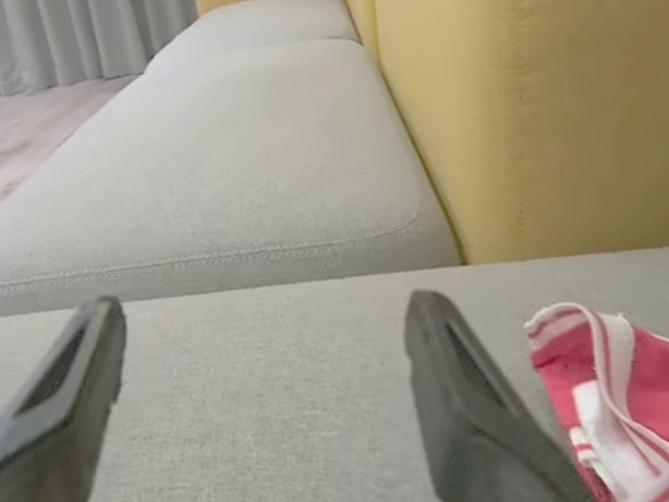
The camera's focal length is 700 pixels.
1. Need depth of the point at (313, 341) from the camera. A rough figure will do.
42 cm
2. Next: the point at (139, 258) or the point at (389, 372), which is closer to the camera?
The point at (389, 372)
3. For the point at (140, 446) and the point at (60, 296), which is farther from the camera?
The point at (60, 296)
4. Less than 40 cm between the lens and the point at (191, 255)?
Nope
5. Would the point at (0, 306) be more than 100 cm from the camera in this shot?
Nope
